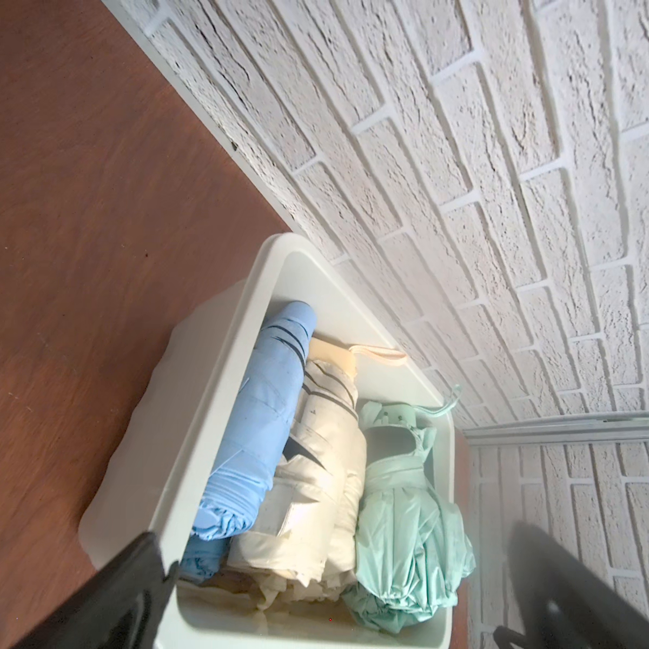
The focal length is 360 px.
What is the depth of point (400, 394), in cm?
38.9
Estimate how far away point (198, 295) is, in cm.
34.3
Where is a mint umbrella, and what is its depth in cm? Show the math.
Pixel: (404, 533)
Edges: (359, 514), (463, 525)
Span in pixels = √((463 - 359)² + (525 - 514)²) = 105 px
True span ≈ 8.9 cm
Distance = focal length · true span / span in pixels = 360 · 8.9 / 105 = 30.5 cm
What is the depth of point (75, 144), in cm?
28.1
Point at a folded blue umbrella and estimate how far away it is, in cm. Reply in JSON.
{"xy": [259, 428], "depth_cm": 19.7}
